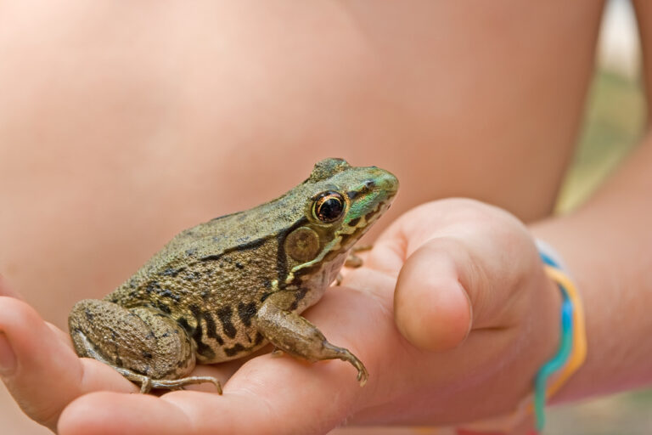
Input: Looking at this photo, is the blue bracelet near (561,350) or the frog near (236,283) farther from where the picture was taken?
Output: The blue bracelet lies farther out.
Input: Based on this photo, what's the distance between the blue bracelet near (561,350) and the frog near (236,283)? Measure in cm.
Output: Somewhere around 8.3 cm.
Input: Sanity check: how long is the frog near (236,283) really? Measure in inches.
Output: I'd say 2.8 in.
